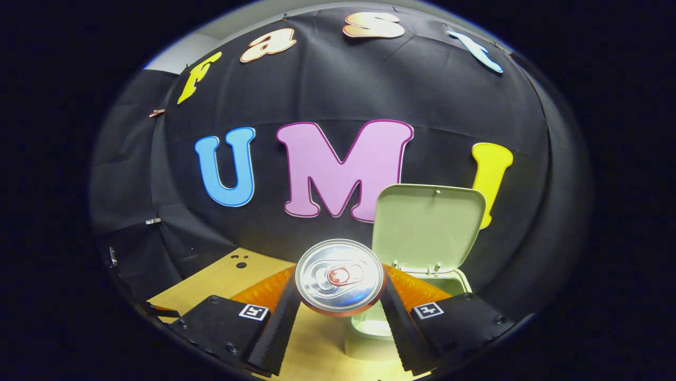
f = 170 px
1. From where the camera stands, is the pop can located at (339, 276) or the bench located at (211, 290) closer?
The pop can sits closer.
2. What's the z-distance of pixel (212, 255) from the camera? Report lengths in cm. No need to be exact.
72 centimeters, roughly.
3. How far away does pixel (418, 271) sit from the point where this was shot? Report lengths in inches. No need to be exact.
Depth: 11 inches.
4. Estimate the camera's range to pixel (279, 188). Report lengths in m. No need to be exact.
Approximately 0.49 meters.
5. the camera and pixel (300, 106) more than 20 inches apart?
No
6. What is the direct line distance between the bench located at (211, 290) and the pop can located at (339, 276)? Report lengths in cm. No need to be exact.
My estimate is 73 centimeters.
